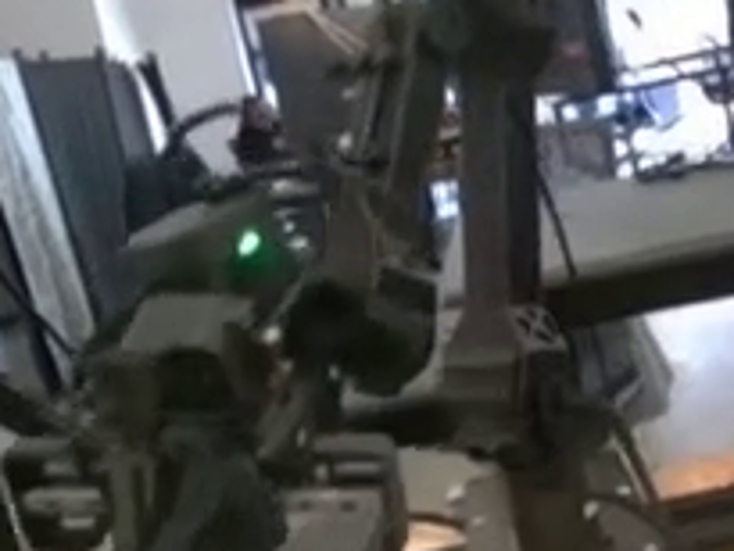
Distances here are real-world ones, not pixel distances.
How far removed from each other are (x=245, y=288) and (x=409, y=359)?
0.367ft

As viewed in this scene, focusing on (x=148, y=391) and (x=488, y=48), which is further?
(x=488, y=48)

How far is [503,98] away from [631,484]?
0.272 metres

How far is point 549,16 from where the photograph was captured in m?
0.722

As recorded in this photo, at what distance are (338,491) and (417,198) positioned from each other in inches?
8.10

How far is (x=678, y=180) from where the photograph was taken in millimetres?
1365

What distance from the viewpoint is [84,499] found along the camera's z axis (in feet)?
1.811

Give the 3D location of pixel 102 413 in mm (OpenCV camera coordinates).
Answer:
(-116, 62, 527)

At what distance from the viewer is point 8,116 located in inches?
186.85

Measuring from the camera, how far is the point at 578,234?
1174mm

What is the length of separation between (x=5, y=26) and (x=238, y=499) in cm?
511.1

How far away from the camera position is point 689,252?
39.64 inches

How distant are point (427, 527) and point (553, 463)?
16.3 cm

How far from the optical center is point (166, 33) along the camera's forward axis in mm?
5281

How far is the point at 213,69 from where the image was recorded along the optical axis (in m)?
5.285

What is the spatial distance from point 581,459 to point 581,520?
3.8cm

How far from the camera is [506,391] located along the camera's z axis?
2.262 feet

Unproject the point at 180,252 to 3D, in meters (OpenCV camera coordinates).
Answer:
(-0.085, -0.010, 0.559)

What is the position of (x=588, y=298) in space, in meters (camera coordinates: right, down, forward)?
(0.198, 0.021, 1.014)
